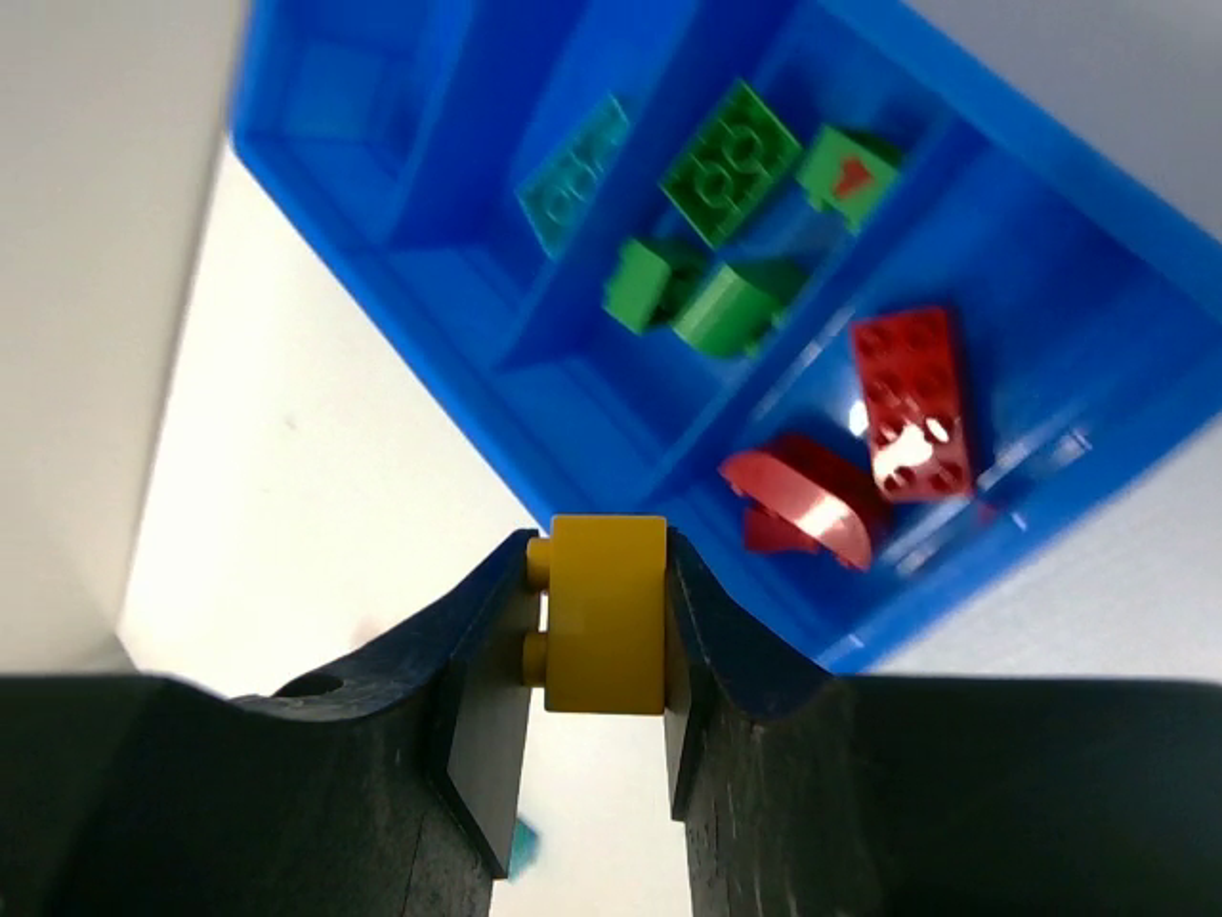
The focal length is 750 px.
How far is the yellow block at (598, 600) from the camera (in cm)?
12.7
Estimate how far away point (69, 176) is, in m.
0.452
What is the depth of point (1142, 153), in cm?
21.5
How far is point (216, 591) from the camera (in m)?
0.692
